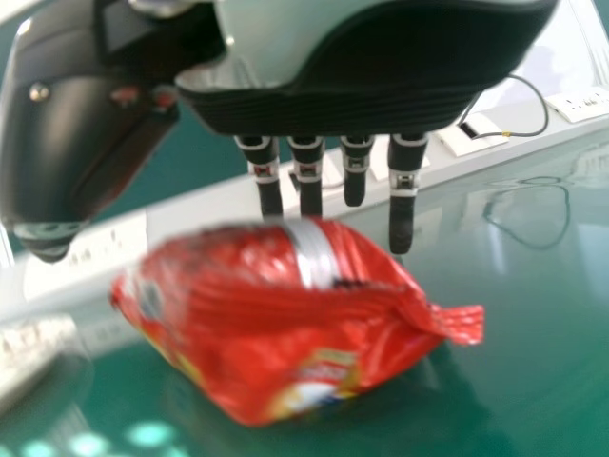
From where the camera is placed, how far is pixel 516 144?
0.524 metres

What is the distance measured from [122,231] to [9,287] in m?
0.214

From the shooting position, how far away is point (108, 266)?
0.417m

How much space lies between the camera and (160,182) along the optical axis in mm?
524

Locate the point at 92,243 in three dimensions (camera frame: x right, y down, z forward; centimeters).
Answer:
(-32.9, 2.0, 45.0)

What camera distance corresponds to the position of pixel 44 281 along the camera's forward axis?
40.8 cm

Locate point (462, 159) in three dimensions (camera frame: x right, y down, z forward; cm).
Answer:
(20.6, -10.3, 50.6)

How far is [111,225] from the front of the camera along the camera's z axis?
471 millimetres

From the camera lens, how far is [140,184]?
0.520 m

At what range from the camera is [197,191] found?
0.521 meters

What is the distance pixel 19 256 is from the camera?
0.450 m

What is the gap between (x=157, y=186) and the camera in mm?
523

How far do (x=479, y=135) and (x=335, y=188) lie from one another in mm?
267

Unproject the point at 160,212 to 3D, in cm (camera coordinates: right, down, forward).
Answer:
(-23.7, -2.3, 48.8)
